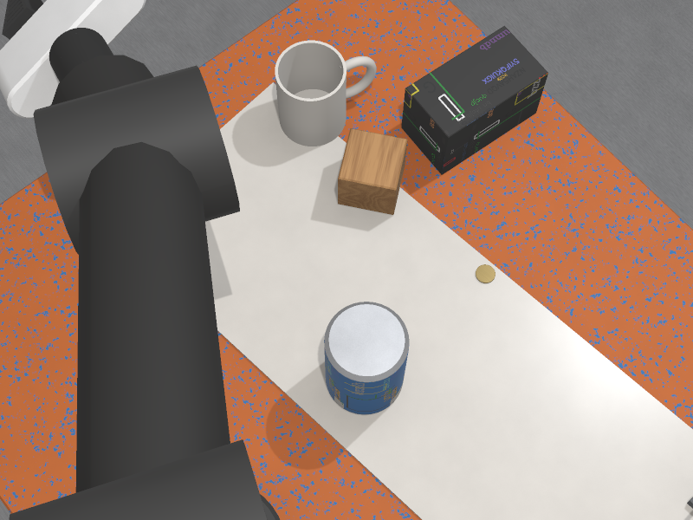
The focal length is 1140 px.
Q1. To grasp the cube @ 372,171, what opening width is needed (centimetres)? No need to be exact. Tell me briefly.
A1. The real width of the cube @ 372,171 is roughly 6 centimeters.

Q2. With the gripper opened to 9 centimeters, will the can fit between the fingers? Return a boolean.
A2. true

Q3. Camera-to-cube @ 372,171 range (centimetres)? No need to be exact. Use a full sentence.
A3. In camera coordinates, the cube @ 372,171 has a depth of 111 centimeters.

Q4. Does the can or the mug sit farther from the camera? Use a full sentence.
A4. For the can versus the mug, the deeper object is the mug.

